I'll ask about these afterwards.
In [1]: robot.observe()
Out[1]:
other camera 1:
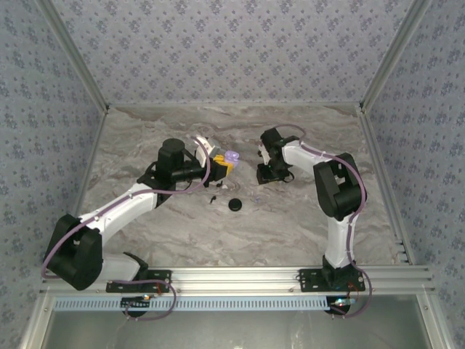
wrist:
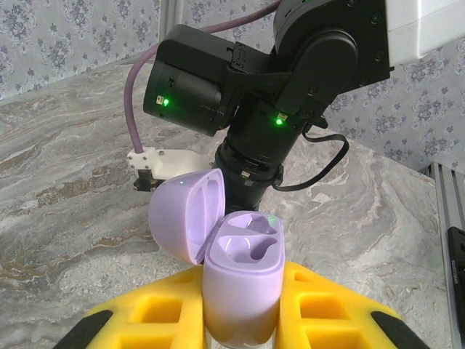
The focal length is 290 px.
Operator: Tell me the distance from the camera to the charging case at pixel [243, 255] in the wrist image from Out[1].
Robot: Looking through the camera, the charging case at pixel [243, 255] in the wrist image from Out[1] is about 7.5 centimeters away.
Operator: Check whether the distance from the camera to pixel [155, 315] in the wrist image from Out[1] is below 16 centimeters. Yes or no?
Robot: Yes.
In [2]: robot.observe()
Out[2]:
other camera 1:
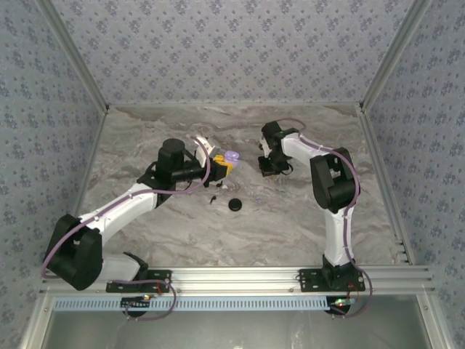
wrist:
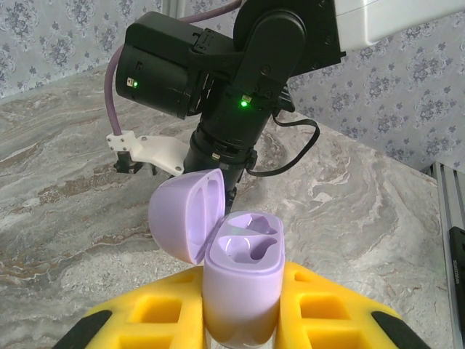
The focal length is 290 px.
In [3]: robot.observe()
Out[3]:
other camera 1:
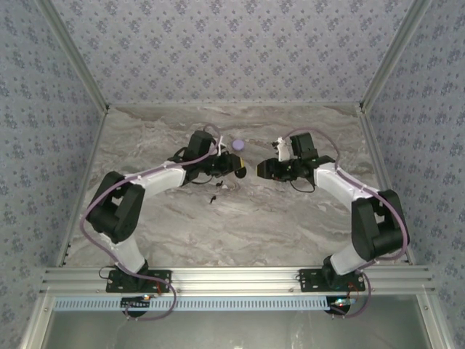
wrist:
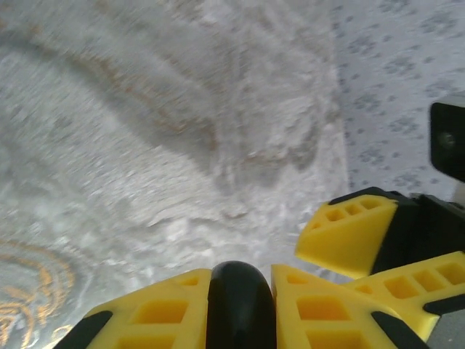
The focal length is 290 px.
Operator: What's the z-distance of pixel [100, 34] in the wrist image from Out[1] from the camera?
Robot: Relative to the camera, pixel [100, 34] in the wrist image from Out[1] sits at a depth of 58.3 centimeters.
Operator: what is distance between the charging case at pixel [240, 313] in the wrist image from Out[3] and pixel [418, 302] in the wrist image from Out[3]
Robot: The Euclidean distance from the charging case at pixel [240, 313] in the wrist image from Out[3] to pixel [418, 302] in the wrist image from Out[3] measures 5.5 centimeters.
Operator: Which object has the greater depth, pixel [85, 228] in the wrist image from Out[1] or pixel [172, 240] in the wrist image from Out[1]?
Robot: Between pixel [172, 240] in the wrist image from Out[1] and pixel [85, 228] in the wrist image from Out[1], the one that lies farther from the camera is pixel [85, 228] in the wrist image from Out[1].
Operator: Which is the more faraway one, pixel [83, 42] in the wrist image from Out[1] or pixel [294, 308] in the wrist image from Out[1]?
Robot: Looking at pixel [83, 42] in the wrist image from Out[1] and pixel [294, 308] in the wrist image from Out[1], the one further back is pixel [83, 42] in the wrist image from Out[1].
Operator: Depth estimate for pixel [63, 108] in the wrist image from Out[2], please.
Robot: Along the camera's viewing axis, pixel [63, 108] in the wrist image from Out[2] is 46.4 centimeters out.
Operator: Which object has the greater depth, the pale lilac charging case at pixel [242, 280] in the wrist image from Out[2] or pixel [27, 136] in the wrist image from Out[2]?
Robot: Between the pale lilac charging case at pixel [242, 280] in the wrist image from Out[2] and pixel [27, 136] in the wrist image from Out[2], the object deeper in the scene is pixel [27, 136] in the wrist image from Out[2].
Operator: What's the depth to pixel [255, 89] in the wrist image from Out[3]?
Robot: The distance from the camera to pixel [255, 89] in the wrist image from Out[3] comes out to 31.3 centimeters.
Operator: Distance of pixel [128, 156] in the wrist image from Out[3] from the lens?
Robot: From the lens, pixel [128, 156] in the wrist image from Out[3] is about 19.2 centimeters away.
